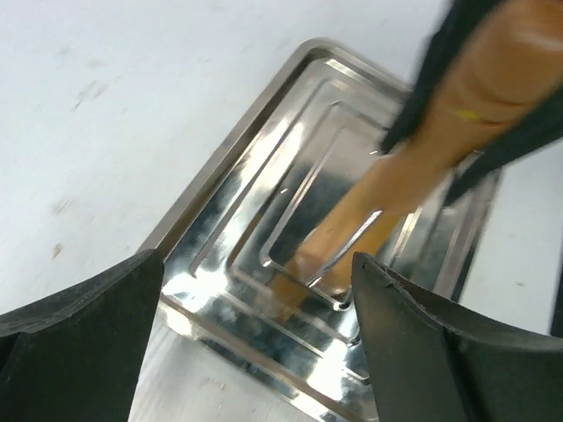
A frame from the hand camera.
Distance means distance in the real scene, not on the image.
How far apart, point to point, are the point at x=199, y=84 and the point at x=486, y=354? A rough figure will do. Around 0.39 m
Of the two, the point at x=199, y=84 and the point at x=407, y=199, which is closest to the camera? The point at x=407, y=199
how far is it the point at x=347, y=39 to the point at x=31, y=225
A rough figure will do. Around 0.39 m
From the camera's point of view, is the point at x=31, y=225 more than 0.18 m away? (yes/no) Yes
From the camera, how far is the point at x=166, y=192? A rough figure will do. Around 0.34 m
